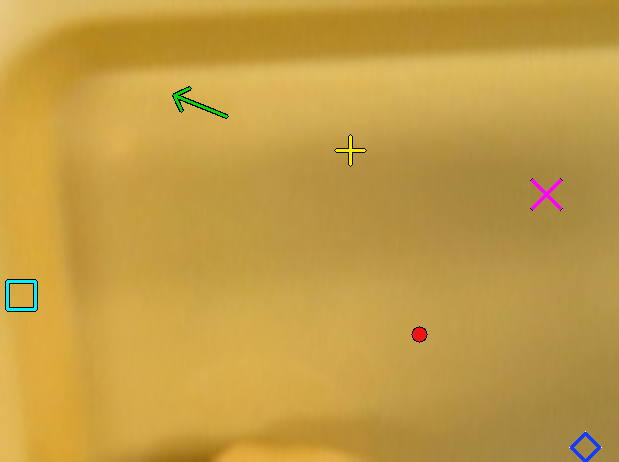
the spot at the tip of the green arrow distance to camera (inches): 8
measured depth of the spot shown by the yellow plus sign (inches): 8
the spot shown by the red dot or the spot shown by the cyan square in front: spot shown by the cyan square
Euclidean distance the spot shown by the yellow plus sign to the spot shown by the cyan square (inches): 3
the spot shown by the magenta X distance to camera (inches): 9
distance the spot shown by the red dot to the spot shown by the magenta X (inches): 2
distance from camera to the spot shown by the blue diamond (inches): 9
